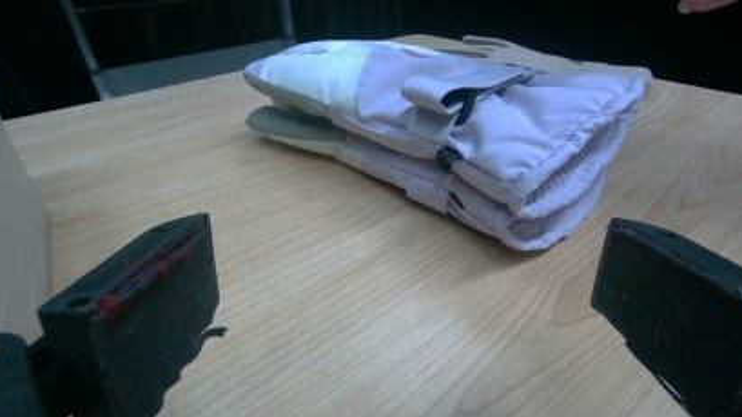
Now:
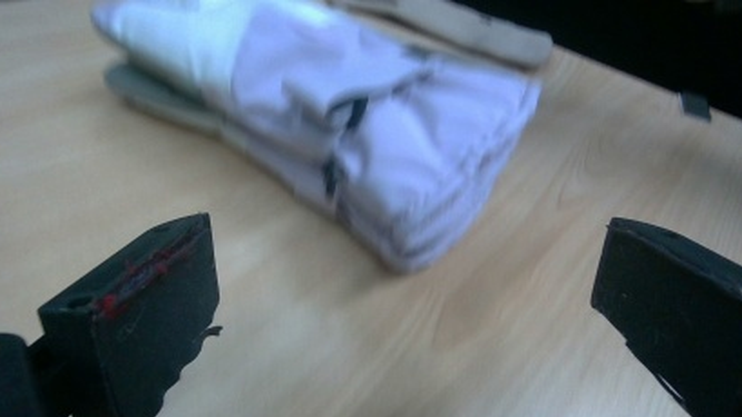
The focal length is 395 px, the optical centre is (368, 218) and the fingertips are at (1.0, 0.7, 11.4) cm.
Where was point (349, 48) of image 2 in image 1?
[456, 66]
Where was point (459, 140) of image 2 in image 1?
[566, 119]
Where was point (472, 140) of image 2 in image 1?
[579, 118]
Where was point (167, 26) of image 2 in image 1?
[302, 67]
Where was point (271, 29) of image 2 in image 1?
[387, 58]
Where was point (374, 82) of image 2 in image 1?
[482, 82]
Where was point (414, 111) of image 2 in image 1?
[520, 103]
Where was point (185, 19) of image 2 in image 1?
[317, 59]
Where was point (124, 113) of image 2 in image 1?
[260, 147]
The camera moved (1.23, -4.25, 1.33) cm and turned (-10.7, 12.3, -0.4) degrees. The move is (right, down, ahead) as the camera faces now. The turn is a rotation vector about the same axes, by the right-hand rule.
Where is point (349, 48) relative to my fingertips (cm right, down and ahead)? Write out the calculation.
Match in image 1: (456, 66)
Lens distortion: small
With the camera's turn undone = (456, 66) rotated by (10.7, -12.3, 0.4) degrees = (375, -21)
Parallax in y = -21 - 48 = -69 px
Pixels from centre = -21 - 218 = -239 px
Depth = (focal length * move down - pixels from centre * move ahead) / parallax = (395 * (-4.25) - (-239) * 1.33) / (-69) = (-1678.75 - (-317.87)) / (-69) = -1360.88 / (-69) = 19.7 cm
Right of the camera = (x - centre x) * depth / focal length = (349 - 368) * 19.7 / 395 = -0.9 cm
Down from the camera = (y - centre y) * depth / focal length = (48 - 218) * 19.7 / 395 = -8.5 cm
From the fingertips = (right, down, depth) - fingertips = (-0.9, -8.5, 19.7) - (1.0, 0.7, 11.4) = (-1.9, -9.2, 8.3) cm
If I closed now, would that point be between the fingertips? no
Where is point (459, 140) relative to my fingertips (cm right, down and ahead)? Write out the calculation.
Match in image 1: (566, 119)
Lens distortion: small
With the camera's turn undone = (566, 119) rotated by (10.7, -12.3, 0.4) degrees = (478, 49)
Parallax in y = 49 - 140 = -91 px
Pixels from centre = 49 - 218 = -169 px
Depth = (focal length * move down - pixels from centre * move ahead) / parallax = (395 * (-4.25) - (-169) * 1.33) / (-91) = (-1678.75 - (-224.77)) / (-91) = -1453.98 / (-91) = 16.0 cm
Right of the camera = (x - centre x) * depth / focal length = (459 - 368) * 16.0 / 395 = 3.7 cm
Down from the camera = (y - centre y) * depth / focal length = (140 - 218) * 16.0 / 395 = -3.2 cm
From the fingertips = (right, down, depth) - fingertips = (3.7, -3.2, 16.0) - (1.0, 0.7, 11.4) = (2.7, -3.9, 4.6) cm
If I closed now, would that point be between the fingertips? no
